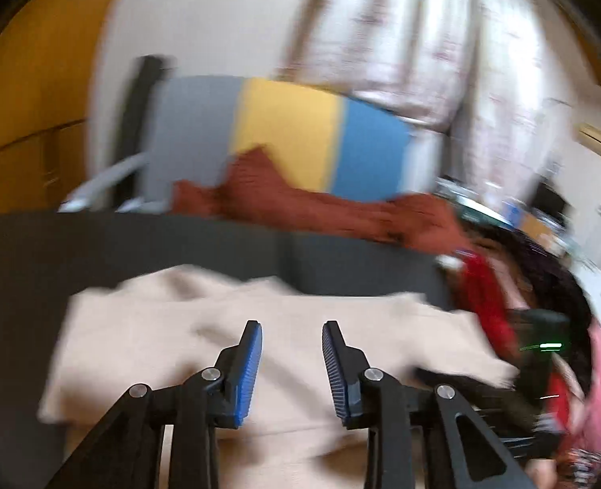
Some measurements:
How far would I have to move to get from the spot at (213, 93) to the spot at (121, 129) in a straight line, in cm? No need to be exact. Somewhere around 46 cm.
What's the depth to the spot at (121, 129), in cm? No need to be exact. The depth is 78 cm.
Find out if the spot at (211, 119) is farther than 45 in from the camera No
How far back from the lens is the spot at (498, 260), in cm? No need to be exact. Approximately 38 cm.
